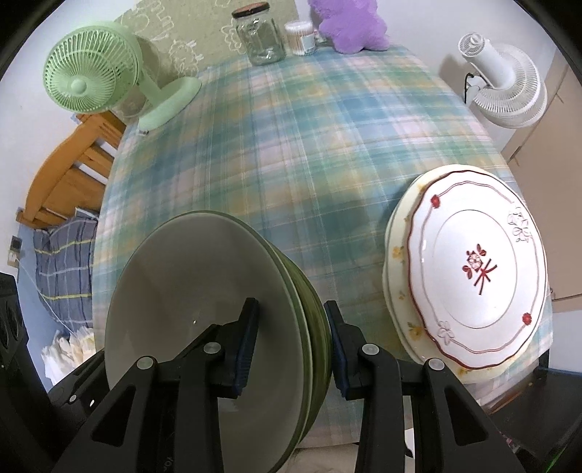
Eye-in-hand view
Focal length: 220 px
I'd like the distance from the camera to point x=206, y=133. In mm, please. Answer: 317
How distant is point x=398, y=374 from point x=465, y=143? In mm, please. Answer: 317
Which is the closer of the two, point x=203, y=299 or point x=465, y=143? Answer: point x=203, y=299
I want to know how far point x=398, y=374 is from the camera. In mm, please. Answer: 59
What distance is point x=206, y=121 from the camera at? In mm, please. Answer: 328
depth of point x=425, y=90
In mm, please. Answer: 263
